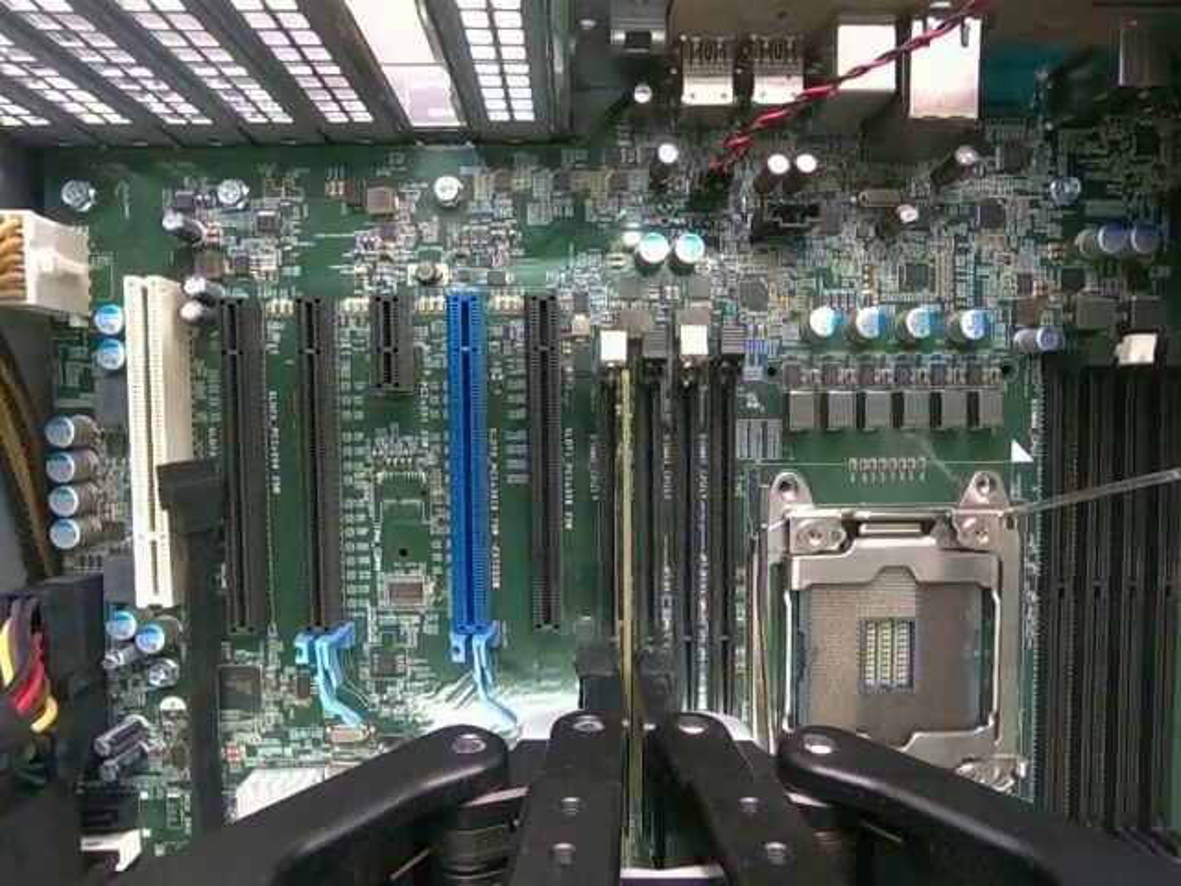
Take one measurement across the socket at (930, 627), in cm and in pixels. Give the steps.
Actual size ≈ 6.7 cm
Opposite edges: (789, 629), (1022, 627)
Apparent size = √((1022 − 789)² + (629 − 627)²) = 233 px
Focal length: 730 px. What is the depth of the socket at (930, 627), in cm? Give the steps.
Depth = focal length × actual size / apparent size = 730 × 6.7 / 233 = 21.0 cm
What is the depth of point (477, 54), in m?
0.150
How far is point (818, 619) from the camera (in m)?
0.202
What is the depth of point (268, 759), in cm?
20.4
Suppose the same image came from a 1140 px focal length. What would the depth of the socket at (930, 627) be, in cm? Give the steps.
Depth = focal length × actual size / apparent size = 1140 × 6.7 / 233 = 32.8 cm
